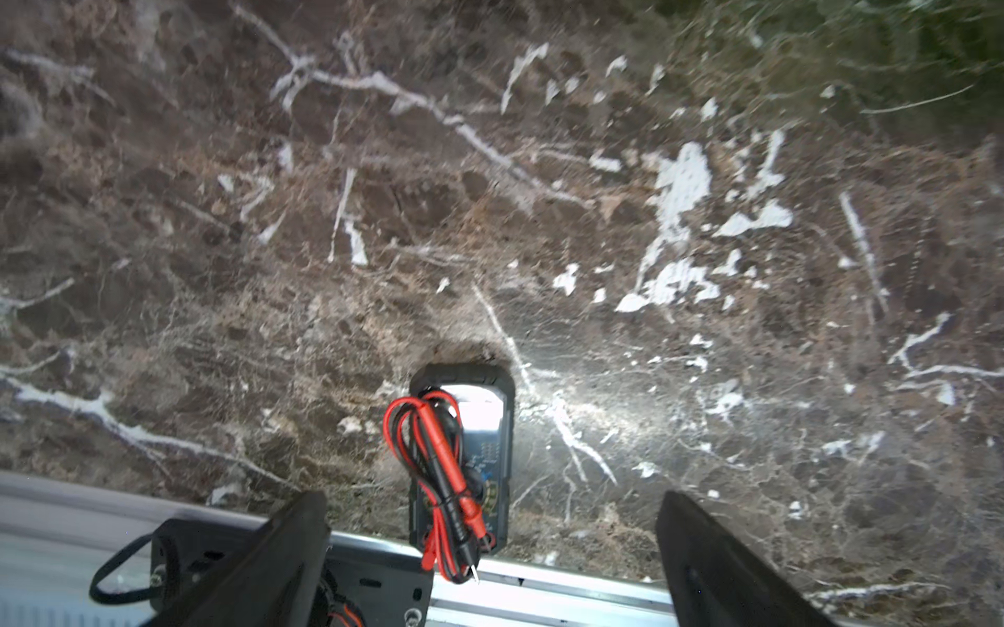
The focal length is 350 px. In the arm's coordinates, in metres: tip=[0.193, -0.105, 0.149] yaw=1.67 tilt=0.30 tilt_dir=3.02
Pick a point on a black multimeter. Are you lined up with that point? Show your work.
Black multimeter: pixel (482, 388)
Where the gripper would land: (476, 353)
Error right in the picture ≈ 0.003 m
Error up in the picture ≈ -0.012 m
Picture right, in the arm's axes = (cos(yaw), sin(yaw)) = (cos(1.67), sin(1.67)) = (-0.099, 0.995)
Picture up, in the arm's axes = (-sin(yaw), cos(yaw)) = (-0.995, -0.099)
Move = error right · picture right + error up · picture up = 0.003 · (-0.099, 0.995) + (-0.012) · (-0.995, -0.099) = (0.012, 0.004) m
Target = tip + move = (0.193, -0.105) + (0.012, 0.004) = (0.205, -0.101) m
Distance to move = √(0.012² + 0.004²) = 0.013 m
Lined up (within 0.02 m)? 0.013 < 0.02, so yes
